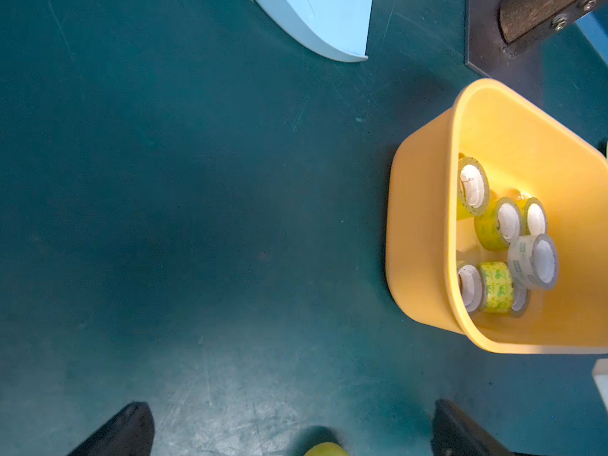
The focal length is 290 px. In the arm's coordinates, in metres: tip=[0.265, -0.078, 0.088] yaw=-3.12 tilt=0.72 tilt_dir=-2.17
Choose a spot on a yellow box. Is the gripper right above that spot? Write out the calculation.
Yellow box: pixel (534, 156)
Going straight down, the gripper lands at: (234, 347)
Gap right in the image: about 0.256 m
Gap up in the image: about 0.132 m
Image right, in the arm's axes = (cos(yaw), sin(yaw)) = (cos(-3.12), sin(-3.12)) = (-1.000, -0.022)
Image up, in the arm's axes = (-sin(yaw), cos(yaw)) = (0.022, -1.000)
Move = gap right * image right + gap up * image up = 0.256 * (-1.000, -0.022) + 0.132 * (0.022, -1.000) = (-0.253, -0.138) m
Target = tip + move = (0.265, -0.078) + (-0.253, -0.138) = (0.012, -0.216) m
Length of the move = sqrt((-0.253)^2 + (-0.138)^2) = 0.288 m
Lined up (within 0.02 m)? 0.288 >= 0.02, so no
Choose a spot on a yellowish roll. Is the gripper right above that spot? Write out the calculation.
Yellowish roll: pixel (494, 270)
Going straight down, the gripper lands at: (234, 347)
Gap right in the image: about 0.192 m
Gap up in the image: about 0.039 m
Image right, in the arm's axes = (cos(yaw), sin(yaw)) = (cos(-3.12), sin(-3.12)) = (-1.000, -0.022)
Image up, in the arm's axes = (-sin(yaw), cos(yaw)) = (0.022, -1.000)
Move = gap right * image right + gap up * image up = 0.192 * (-1.000, -0.022) + 0.039 * (0.022, -1.000) = (-0.191, -0.043) m
Target = tip + move = (0.265, -0.078) + (-0.191, -0.043) = (0.074, -0.121) m
Length of the move = sqrt((-0.191)^2 + (-0.043)^2) = 0.196 m
Lined up (within 0.02 m)? 0.196 >= 0.02, so no
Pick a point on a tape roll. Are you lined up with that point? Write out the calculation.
Tape roll: pixel (531, 254)
Going straight down, the gripper lands at: (234, 347)
Gap right in the image: about 0.236 m
Gap up in the image: about 0.051 m
Image right, in the arm's axes = (cos(yaw), sin(yaw)) = (cos(-3.12), sin(-3.12)) = (-1.000, -0.022)
Image up, in the arm's axes = (-sin(yaw), cos(yaw)) = (0.022, -1.000)
Move = gap right * image right + gap up * image up = 0.236 * (-1.000, -0.022) + 0.051 * (0.022, -1.000) = (-0.235, -0.056) m
Target = tip + move = (0.265, -0.078) + (-0.235, -0.056) = (0.030, -0.134) m
Length of the move = sqrt((-0.235)^2 + (-0.056)^2) = 0.242 m
Lined up (within 0.02 m)? 0.242 >= 0.02, so no
